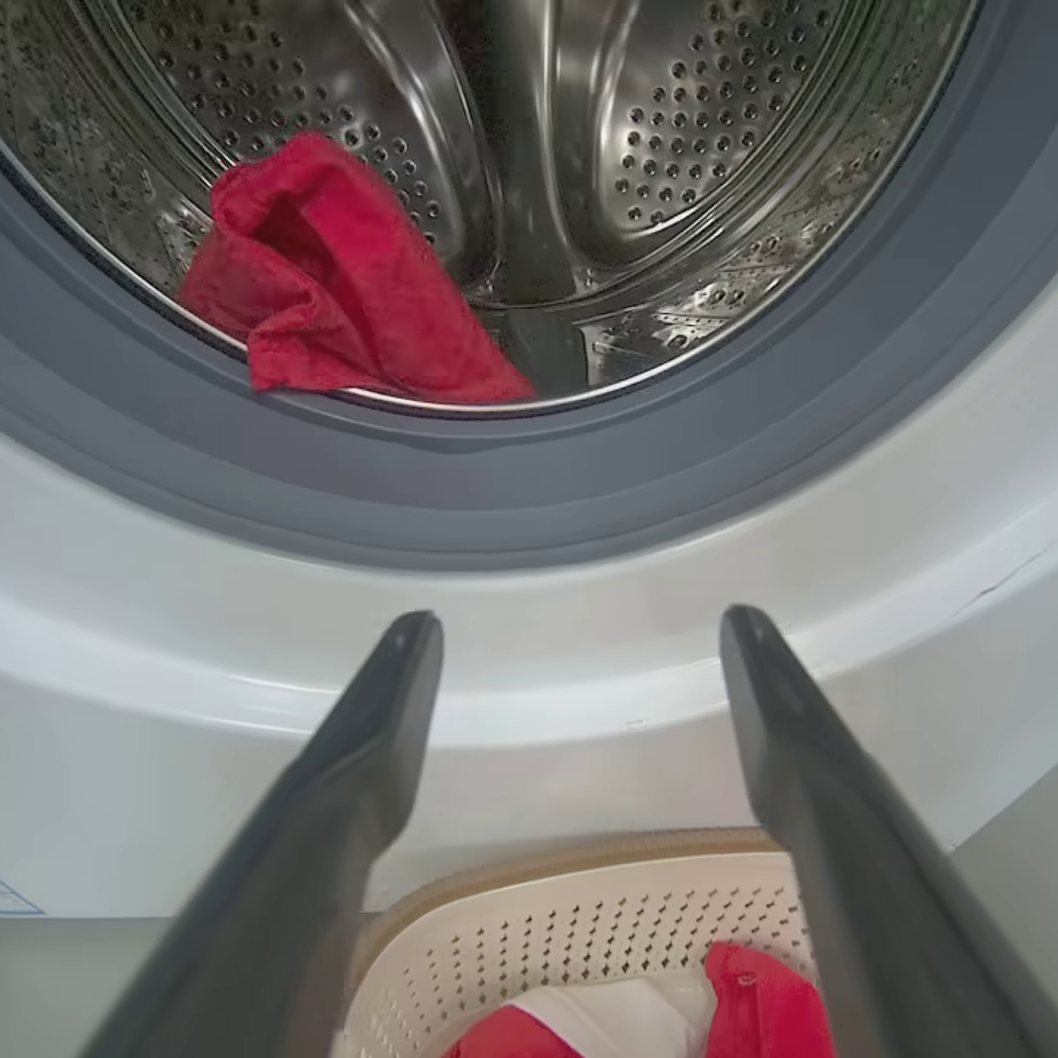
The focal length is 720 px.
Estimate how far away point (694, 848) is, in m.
0.355
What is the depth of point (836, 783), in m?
0.071
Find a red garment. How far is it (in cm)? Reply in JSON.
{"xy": [321, 281], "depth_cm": 25.8}
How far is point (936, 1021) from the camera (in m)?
0.052
